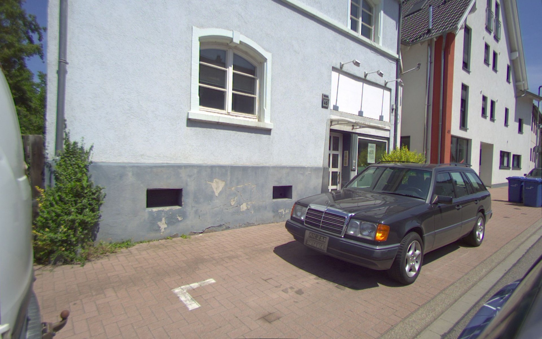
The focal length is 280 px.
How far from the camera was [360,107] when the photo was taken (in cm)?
834

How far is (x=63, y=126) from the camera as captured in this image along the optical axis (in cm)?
382

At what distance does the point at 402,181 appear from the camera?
6.41 meters

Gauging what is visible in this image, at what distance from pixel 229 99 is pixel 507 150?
2253 cm

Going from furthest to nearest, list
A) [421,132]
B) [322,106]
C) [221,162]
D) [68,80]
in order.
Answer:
[421,132]
[322,106]
[221,162]
[68,80]

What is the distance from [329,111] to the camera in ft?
24.3

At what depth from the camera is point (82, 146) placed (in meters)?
4.06

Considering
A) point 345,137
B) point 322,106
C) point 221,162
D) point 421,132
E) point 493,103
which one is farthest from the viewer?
point 493,103

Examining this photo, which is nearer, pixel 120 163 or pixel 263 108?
pixel 120 163

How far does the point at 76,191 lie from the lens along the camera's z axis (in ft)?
12.5

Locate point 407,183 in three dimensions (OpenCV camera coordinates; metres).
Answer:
(3.23, 0.38, 6.46)

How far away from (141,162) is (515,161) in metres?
25.8

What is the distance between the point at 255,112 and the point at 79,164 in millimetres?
3457

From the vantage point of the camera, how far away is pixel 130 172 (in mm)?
4365

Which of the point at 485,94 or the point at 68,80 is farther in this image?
the point at 485,94

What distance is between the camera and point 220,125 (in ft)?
17.8

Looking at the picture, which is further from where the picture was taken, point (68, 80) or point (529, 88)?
point (529, 88)

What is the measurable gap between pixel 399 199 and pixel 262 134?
313cm

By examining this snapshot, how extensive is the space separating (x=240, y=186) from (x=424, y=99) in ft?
39.5

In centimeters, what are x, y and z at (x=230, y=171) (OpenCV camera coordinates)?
(-72, 10, 550)

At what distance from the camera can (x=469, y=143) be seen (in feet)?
49.5

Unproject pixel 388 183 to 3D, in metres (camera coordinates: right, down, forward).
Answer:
(2.44, 0.33, 5.64)

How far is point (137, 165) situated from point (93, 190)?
0.70 m
